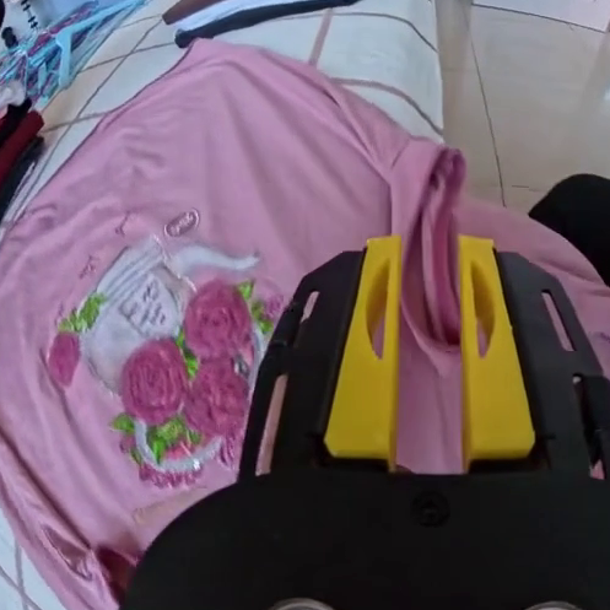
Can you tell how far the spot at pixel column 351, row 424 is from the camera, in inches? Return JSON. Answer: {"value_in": 2.8}
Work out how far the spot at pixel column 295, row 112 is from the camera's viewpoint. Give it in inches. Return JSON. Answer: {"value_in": 11.4}
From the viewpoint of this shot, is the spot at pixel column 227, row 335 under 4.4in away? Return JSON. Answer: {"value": false}
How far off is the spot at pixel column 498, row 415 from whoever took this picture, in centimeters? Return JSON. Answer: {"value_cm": 6.2}
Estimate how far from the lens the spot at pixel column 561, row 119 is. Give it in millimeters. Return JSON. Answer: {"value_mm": 876}
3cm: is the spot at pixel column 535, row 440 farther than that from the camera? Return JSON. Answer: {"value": true}
